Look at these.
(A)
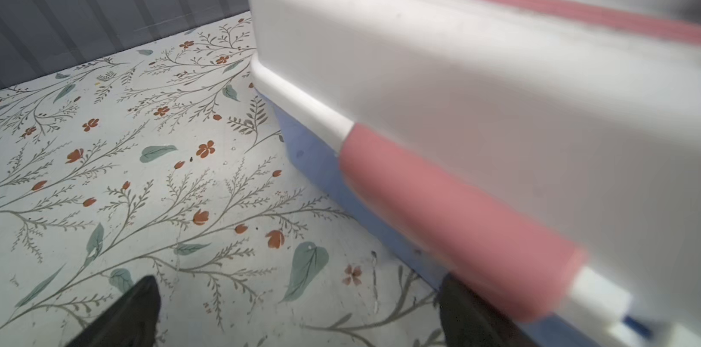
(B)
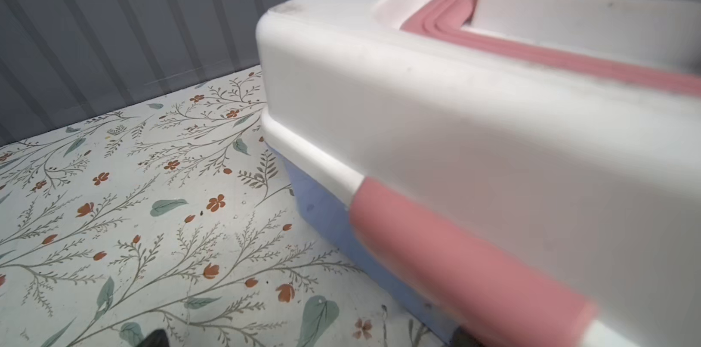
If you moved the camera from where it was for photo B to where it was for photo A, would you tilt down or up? down
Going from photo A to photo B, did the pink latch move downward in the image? yes
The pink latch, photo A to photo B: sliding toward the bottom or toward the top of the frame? toward the bottom
